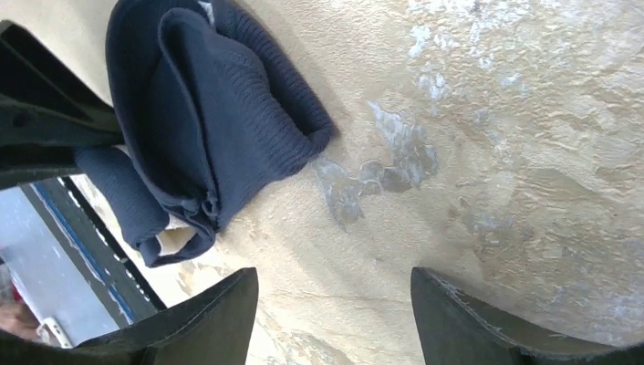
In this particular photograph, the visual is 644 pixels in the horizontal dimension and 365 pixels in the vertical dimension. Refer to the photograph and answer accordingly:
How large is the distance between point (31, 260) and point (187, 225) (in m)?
0.53

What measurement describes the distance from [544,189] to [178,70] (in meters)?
0.15

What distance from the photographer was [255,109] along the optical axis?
14.5 centimetres

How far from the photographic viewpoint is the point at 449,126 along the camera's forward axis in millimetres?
119

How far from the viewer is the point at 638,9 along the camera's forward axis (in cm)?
8.1

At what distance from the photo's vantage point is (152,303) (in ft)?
1.16

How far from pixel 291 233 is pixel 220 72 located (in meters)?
0.08

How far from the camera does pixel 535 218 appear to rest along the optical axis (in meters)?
0.11

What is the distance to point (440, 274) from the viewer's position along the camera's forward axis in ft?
0.47

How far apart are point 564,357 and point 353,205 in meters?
0.11

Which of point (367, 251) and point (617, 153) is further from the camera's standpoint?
point (367, 251)

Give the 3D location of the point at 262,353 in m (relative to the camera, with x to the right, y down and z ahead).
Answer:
(-0.039, 0.112, 0.261)

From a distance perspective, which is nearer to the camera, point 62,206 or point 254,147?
point 254,147

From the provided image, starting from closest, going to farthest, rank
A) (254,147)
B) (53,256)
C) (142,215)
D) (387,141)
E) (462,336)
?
(462,336), (387,141), (254,147), (142,215), (53,256)

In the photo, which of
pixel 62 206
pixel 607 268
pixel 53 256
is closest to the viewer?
pixel 607 268

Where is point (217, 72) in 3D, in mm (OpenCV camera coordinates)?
(-41, -43, 156)

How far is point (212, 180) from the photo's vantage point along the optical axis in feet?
0.63

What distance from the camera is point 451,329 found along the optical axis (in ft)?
0.30

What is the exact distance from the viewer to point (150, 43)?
0.589 feet

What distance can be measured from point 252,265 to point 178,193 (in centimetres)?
6.0

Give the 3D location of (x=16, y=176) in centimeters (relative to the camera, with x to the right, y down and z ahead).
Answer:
(-13.5, -0.3, 17.9)

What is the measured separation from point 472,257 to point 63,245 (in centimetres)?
45.7

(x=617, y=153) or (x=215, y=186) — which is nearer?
(x=617, y=153)
